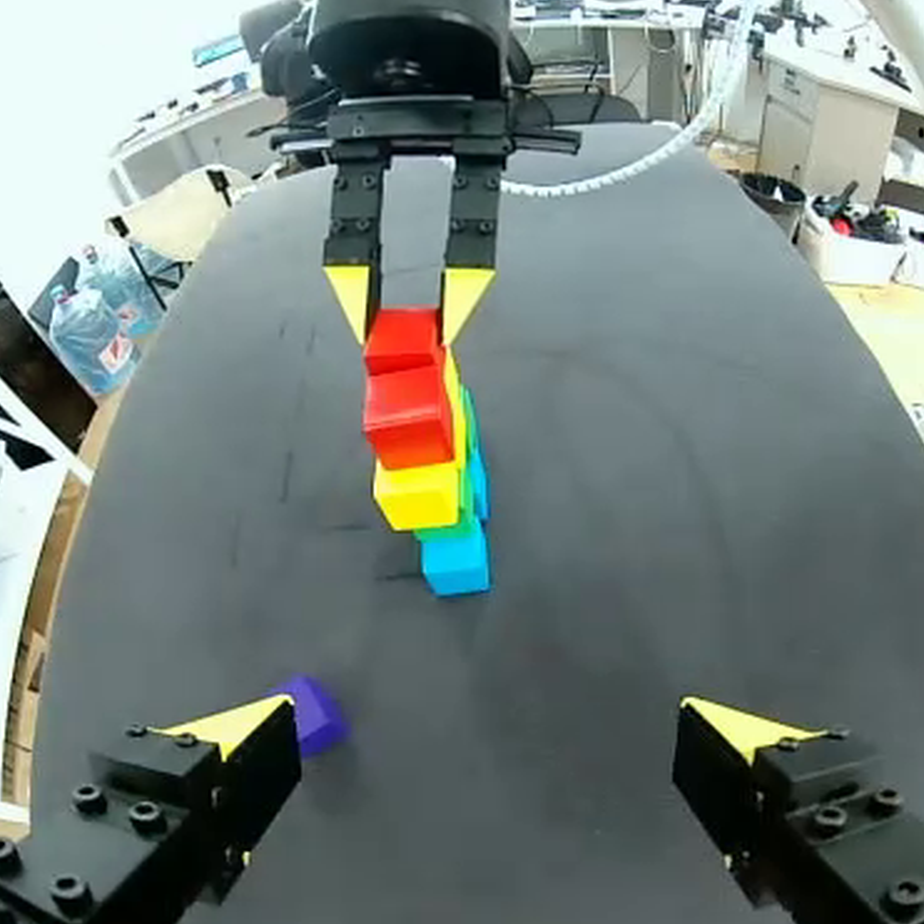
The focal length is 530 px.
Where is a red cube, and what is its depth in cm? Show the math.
Pixel: (402, 342)
Edges: (367, 344), (439, 334)
Apparent size = sqrt((439 - 367)**2 + (344 - 334)**2) = 73 px
Actual size ~ 3.1 cm
Depth = focal length * actual size / apparent size = 530 * 3.1 / 73 = 22.5 cm
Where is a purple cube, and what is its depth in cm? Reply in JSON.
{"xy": [320, 726], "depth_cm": 22.9}
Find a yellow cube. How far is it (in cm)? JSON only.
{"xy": [419, 496], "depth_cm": 21.5}
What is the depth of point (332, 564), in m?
0.305
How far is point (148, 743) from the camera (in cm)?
6.7
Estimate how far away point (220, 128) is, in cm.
215.0
